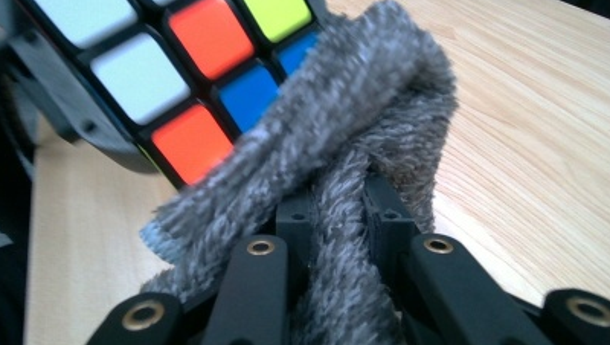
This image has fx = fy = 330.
[request] Where along the depth axis is the soft grey cloth near (345, 130), counting from the camera? Use centimetres. Tell me briefly.
[reply] 8.8 cm, roughly.
[request] From the camera's point of view, is the surface at (150, 333) more than 10 cm away?
[reply] no
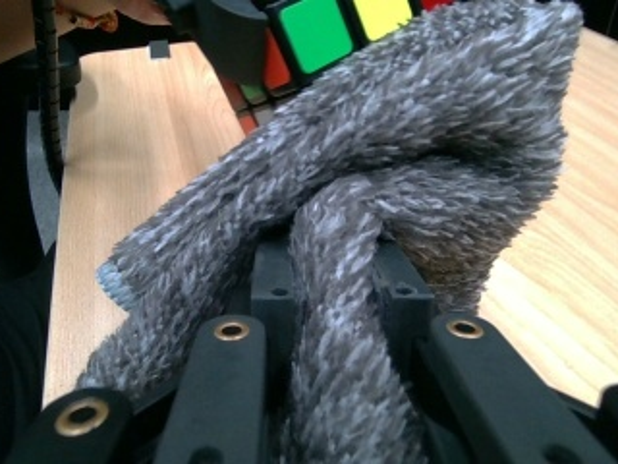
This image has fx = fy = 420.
[request] Where along the depth axis is the cube near (323, 29), counting from the camera? Use centimetres. Tell me briefly.
[reply] 12.9 cm, roughly.
[request] From the camera's point of view, is the cloth near (381, 182) more than 20 cm away?
[reply] no
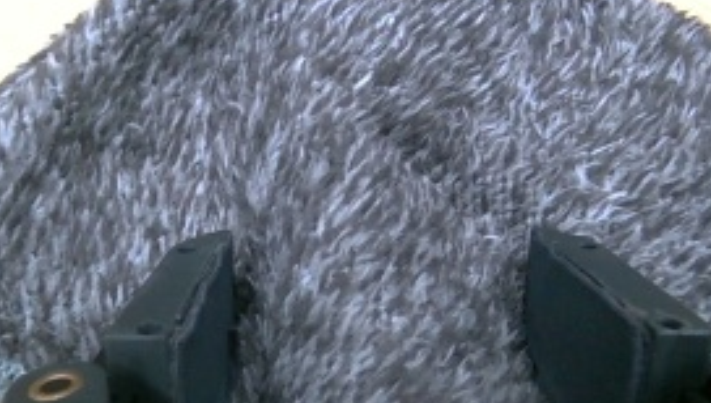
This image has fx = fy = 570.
[request] Where along the depth axis is the folded grey fluffy cloth near (406, 181), counting from the camera? Use centimetres. Tell me briefly.
[reply] 11.3 cm, roughly.
[request] From the camera's point of view, is the surface at (450, 155) more than 5.3 cm away?
[reply] yes
